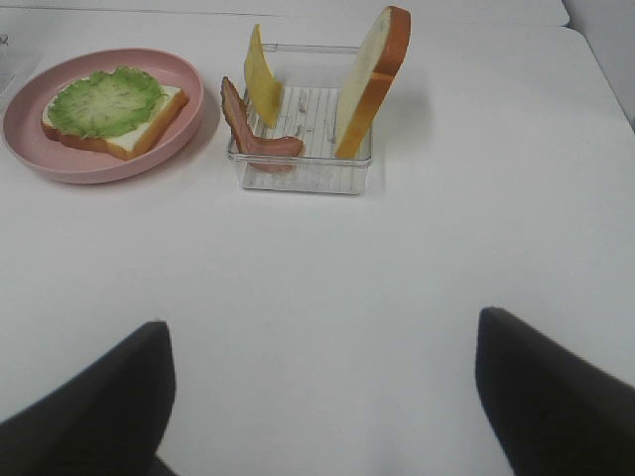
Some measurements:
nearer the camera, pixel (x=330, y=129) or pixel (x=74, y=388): pixel (x=74, y=388)
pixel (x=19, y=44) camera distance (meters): 0.66
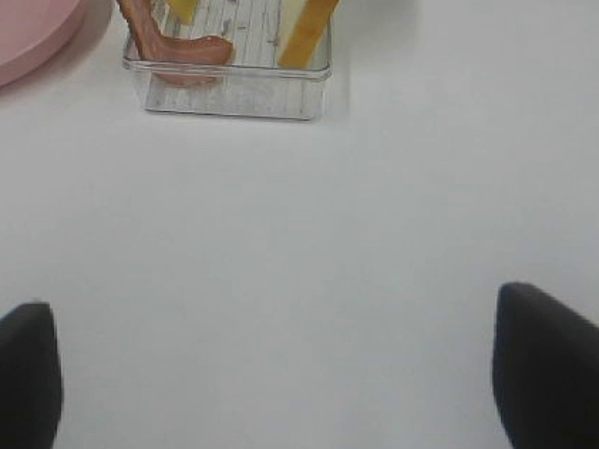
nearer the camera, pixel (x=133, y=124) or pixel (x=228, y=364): pixel (x=228, y=364)
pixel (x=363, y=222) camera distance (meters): 0.43
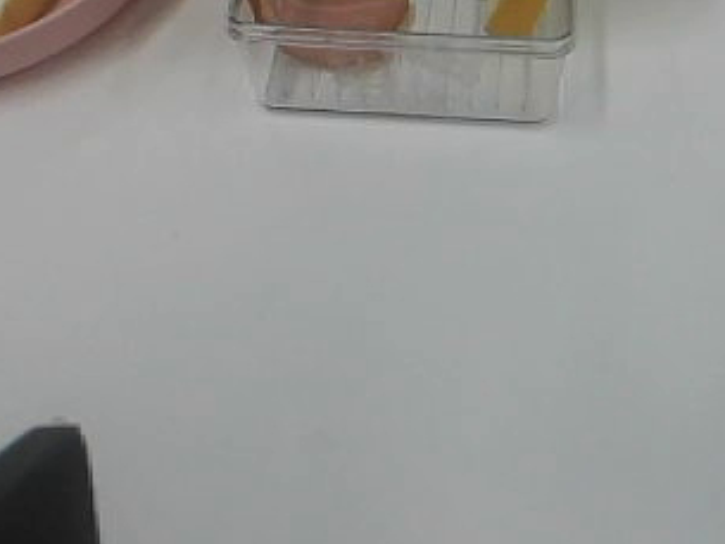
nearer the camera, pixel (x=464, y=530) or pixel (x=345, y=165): pixel (x=464, y=530)
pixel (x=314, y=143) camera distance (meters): 0.47
